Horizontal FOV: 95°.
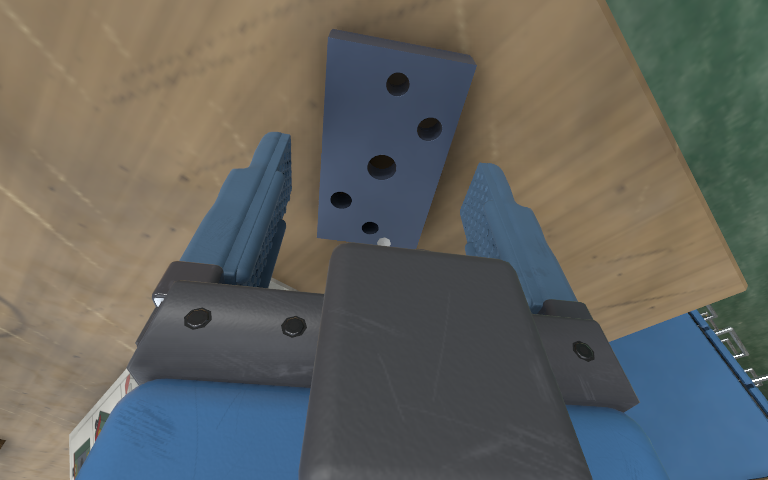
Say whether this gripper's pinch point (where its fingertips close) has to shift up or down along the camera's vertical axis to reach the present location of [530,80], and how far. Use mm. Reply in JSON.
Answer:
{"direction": "up", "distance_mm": 39}

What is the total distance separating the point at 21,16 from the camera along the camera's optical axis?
132mm

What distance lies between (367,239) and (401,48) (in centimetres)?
9.7

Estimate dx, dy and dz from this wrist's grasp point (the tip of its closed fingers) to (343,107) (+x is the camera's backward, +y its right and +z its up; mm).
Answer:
(12, -16, 26)

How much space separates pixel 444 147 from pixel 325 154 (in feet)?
0.17

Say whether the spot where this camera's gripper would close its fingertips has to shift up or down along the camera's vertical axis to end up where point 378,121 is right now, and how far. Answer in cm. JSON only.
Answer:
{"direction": "up", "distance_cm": 2.1}

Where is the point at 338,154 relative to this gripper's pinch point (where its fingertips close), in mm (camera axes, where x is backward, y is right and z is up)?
(-3, -20, 10)

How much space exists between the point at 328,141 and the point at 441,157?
5.1 centimetres

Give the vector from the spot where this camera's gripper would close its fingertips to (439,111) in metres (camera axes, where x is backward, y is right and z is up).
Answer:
(0.011, 0.023, 0.025)

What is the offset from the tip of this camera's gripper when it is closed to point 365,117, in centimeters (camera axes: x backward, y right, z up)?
(0.9, -0.7, 2.3)

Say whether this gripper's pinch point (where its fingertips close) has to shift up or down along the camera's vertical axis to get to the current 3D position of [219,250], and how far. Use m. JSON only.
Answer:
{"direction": "down", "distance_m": 0.031}

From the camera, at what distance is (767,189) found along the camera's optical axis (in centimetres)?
123.5

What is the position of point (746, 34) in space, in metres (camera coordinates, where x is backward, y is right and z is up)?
(-0.902, 0.930, 0.527)

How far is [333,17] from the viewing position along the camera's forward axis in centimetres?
13.3

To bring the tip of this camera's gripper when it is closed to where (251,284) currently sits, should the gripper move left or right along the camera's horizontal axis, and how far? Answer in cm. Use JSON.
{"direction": "left", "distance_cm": 3.8}

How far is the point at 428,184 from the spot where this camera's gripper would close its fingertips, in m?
0.03

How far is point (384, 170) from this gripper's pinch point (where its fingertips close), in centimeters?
1.9

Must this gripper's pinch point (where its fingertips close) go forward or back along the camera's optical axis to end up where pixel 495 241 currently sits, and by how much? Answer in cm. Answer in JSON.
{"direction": "back", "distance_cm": 3.7}

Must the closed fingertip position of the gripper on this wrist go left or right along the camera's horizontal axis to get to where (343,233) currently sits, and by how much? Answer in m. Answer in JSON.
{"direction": "left", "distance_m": 0.021}

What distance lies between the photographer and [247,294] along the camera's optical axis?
7.2cm
